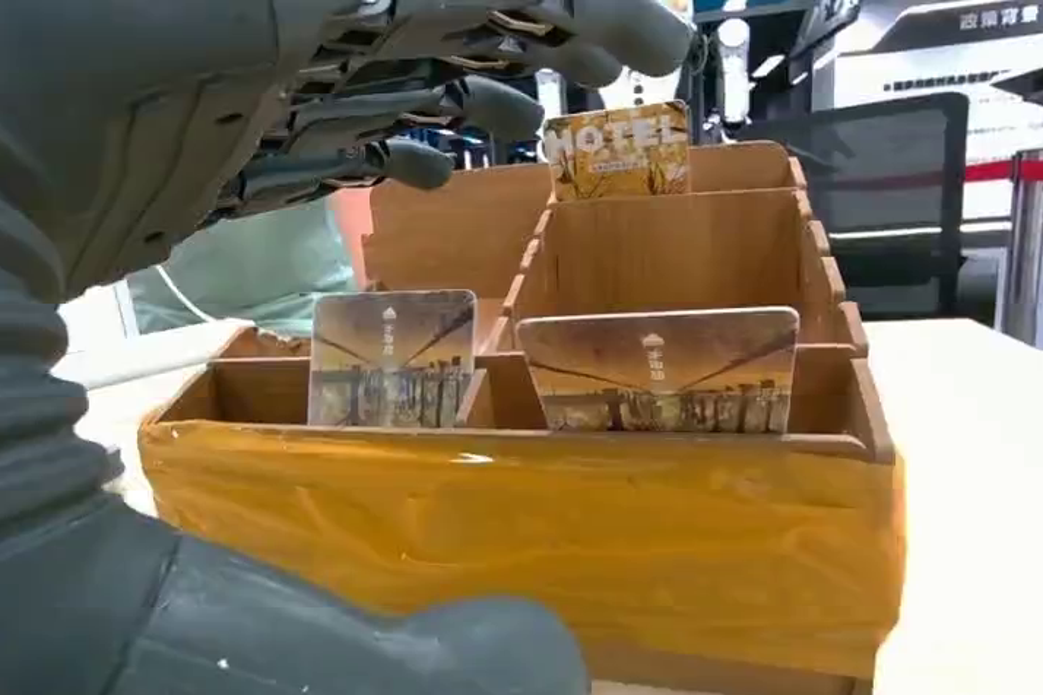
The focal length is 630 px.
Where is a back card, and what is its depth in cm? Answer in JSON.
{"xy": [615, 151], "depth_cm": 25.4}
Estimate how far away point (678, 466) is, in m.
0.15
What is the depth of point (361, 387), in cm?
19.9
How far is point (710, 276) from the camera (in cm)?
26.9
